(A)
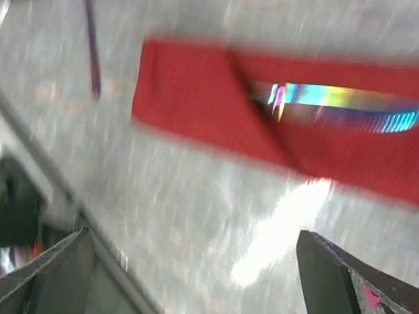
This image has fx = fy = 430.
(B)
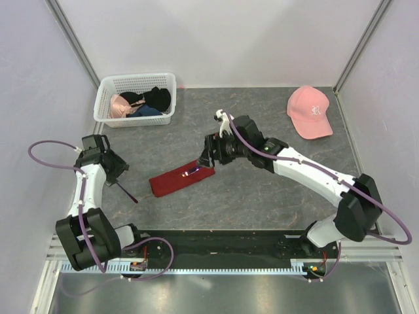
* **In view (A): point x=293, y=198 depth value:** 33.3 centimeters.
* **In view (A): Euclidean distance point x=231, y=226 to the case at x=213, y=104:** 10.2 centimeters.
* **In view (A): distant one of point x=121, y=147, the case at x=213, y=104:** Point x=121, y=147.
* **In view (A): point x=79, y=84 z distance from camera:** 47.1 centimeters.
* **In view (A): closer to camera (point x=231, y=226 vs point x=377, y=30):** Point x=377, y=30.
